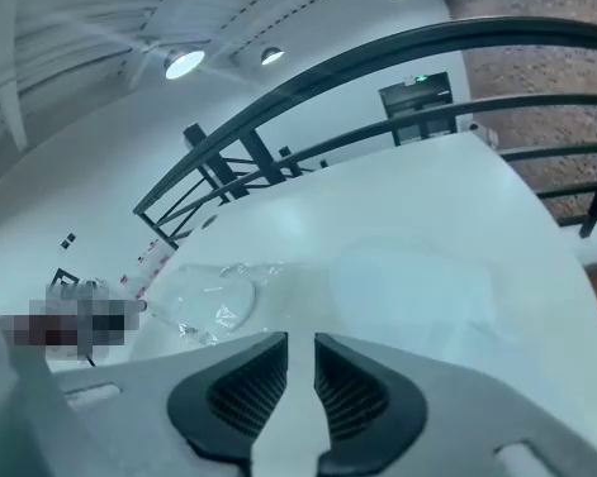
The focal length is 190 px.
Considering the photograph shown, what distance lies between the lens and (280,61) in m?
3.756

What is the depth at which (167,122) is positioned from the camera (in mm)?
2744

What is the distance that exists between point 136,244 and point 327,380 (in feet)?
10.830

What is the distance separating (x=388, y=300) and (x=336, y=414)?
0.106m

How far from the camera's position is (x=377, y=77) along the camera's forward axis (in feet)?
11.554

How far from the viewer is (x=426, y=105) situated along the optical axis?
3.767m

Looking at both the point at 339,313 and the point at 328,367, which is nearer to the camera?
the point at 328,367

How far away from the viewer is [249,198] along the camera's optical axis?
0.560 m

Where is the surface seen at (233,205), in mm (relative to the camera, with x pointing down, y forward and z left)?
(-104, 581, 203)

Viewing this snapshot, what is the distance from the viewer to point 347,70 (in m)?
0.401

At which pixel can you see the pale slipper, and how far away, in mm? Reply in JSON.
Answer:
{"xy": [407, 280], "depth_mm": 159}

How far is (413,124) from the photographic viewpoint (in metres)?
0.462

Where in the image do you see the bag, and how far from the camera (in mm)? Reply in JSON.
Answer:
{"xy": [204, 294], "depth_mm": 307}

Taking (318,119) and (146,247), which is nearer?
(146,247)

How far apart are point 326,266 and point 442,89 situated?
18.983 ft

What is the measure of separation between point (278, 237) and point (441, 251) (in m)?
0.237

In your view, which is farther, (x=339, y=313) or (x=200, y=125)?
(x=200, y=125)

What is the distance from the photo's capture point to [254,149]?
0.678 m

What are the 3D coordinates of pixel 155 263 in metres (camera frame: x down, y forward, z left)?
(0.359, 2.360, 2.042)
